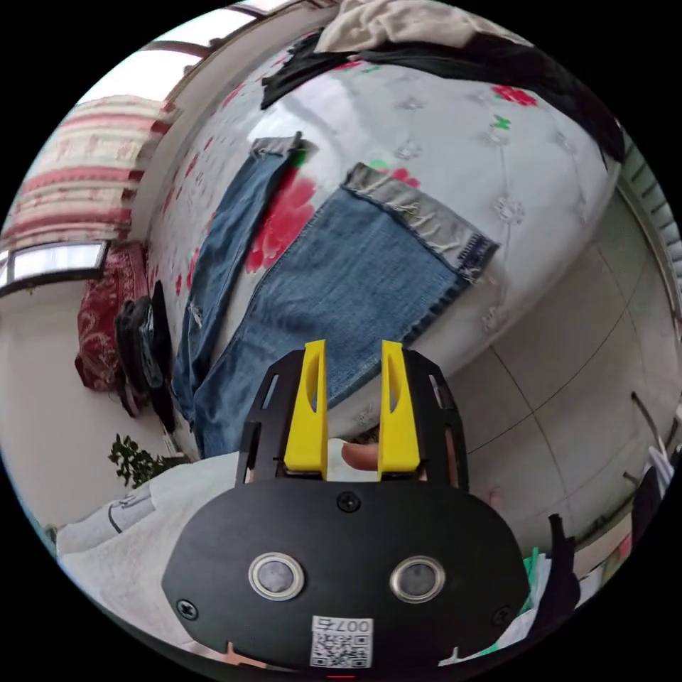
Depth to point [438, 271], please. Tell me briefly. Estimated at 17.0 centimeters.
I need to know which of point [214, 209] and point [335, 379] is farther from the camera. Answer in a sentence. Point [214, 209] sits farther back.
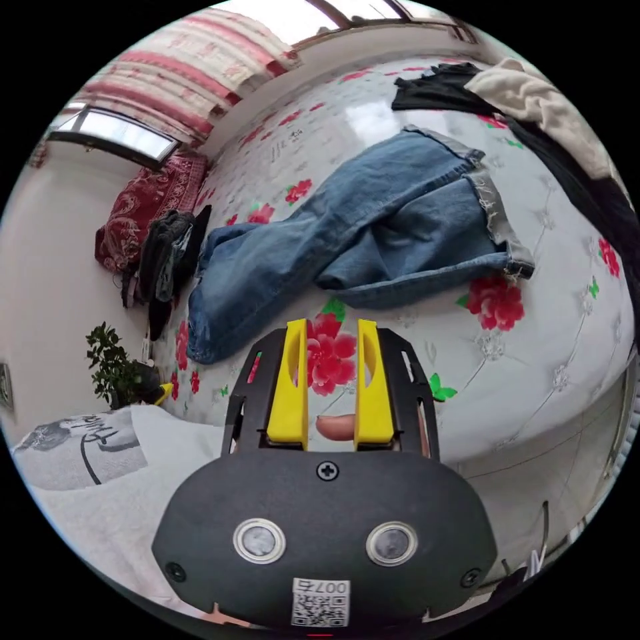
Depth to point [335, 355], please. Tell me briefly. Estimated at 28.7 centimeters.
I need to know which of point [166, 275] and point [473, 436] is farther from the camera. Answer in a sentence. Point [166, 275] sits farther back.
